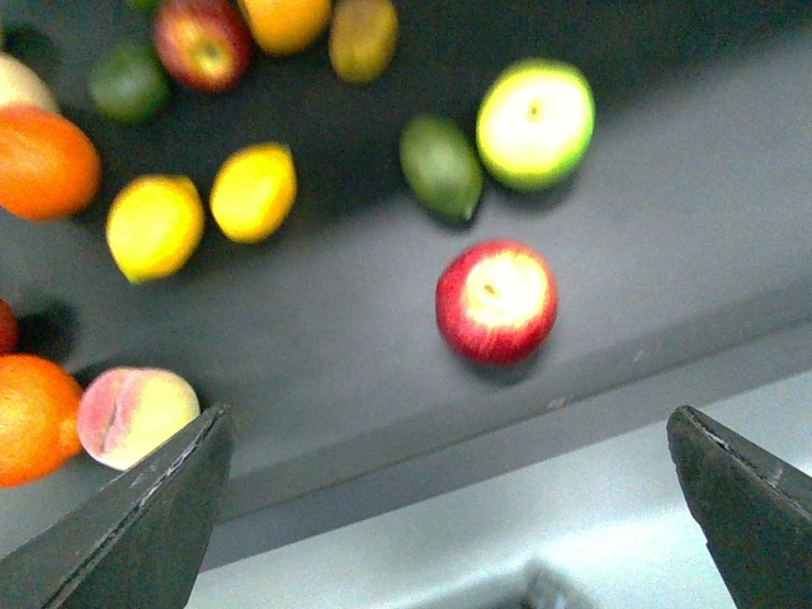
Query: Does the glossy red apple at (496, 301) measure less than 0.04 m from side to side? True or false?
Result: false
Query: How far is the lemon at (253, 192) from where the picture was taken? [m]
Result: approx. 0.394 m
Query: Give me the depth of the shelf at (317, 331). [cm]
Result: approx. 39.3 cm
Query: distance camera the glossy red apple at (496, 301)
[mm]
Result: approx. 315 mm
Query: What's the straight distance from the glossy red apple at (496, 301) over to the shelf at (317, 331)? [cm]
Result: approx. 14.9 cm
